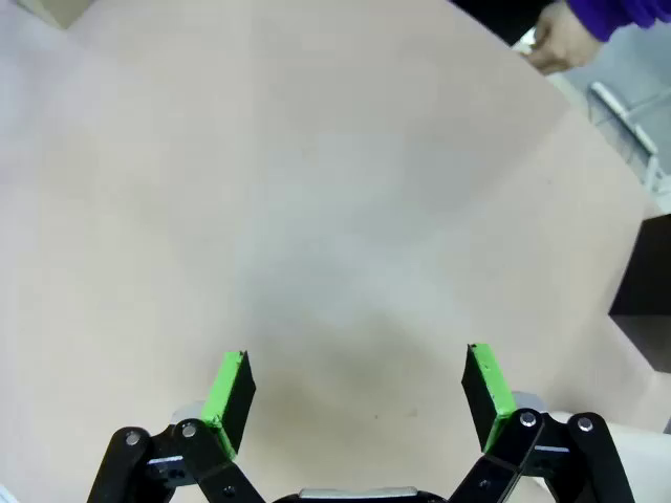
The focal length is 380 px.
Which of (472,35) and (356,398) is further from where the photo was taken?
(472,35)

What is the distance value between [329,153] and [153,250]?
0.14 metres

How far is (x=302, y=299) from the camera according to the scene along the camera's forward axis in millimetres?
247

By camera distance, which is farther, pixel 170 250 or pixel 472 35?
pixel 472 35

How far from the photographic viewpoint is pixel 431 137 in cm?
26.9

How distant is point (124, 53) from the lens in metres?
0.25

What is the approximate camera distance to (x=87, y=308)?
22.7cm

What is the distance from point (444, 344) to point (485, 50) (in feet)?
0.83

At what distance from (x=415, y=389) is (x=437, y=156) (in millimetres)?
168

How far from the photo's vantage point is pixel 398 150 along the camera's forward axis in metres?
0.27

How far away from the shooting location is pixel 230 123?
9.89 inches

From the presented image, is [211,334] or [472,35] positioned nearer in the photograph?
[211,334]

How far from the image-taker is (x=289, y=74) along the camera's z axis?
0.853ft

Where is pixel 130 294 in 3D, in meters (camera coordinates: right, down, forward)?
(-0.139, 0.023, 0.232)

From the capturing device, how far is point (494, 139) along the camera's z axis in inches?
10.89

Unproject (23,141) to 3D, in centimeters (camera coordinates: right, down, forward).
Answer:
(-25.9, -9.8, 22.9)

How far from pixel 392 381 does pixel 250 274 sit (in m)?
0.12

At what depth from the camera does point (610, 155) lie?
0.29 metres

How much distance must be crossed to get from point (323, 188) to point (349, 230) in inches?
1.32

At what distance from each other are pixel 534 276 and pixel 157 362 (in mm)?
282

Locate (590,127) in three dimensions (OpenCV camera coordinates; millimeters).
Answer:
(247, -129, 295)
